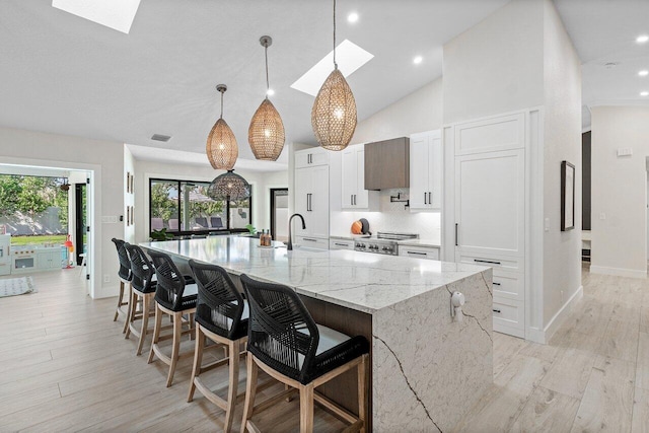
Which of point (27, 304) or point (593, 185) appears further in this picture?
point (593, 185)

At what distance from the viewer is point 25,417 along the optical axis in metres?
2.06

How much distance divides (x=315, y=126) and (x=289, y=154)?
3.70 metres

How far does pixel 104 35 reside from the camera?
9.85 feet

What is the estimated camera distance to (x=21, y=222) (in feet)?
25.5

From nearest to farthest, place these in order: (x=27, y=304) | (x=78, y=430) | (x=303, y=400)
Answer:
(x=303, y=400) < (x=78, y=430) < (x=27, y=304)

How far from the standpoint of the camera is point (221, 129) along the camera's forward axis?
135 inches

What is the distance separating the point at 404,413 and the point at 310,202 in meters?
4.44

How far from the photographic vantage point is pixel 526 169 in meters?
3.18

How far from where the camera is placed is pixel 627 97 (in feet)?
18.0

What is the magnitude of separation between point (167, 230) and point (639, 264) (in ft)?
32.0

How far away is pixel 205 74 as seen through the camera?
3.78 meters

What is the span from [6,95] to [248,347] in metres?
4.21

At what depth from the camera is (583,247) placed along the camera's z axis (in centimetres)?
746

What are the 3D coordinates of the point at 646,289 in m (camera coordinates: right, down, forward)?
(4.92, 1.12, 5.04)

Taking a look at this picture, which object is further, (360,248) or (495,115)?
(360,248)

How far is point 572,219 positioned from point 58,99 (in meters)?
6.34

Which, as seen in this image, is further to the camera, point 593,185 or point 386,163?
point 593,185

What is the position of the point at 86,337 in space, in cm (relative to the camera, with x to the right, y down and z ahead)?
(-243, 124, 338)

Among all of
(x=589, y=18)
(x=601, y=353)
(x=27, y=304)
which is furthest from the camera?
(x=27, y=304)

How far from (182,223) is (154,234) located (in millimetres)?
1353

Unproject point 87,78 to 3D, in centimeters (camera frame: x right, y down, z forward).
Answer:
(-255, -149, 356)

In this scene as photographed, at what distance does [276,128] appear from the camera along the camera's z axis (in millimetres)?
2893
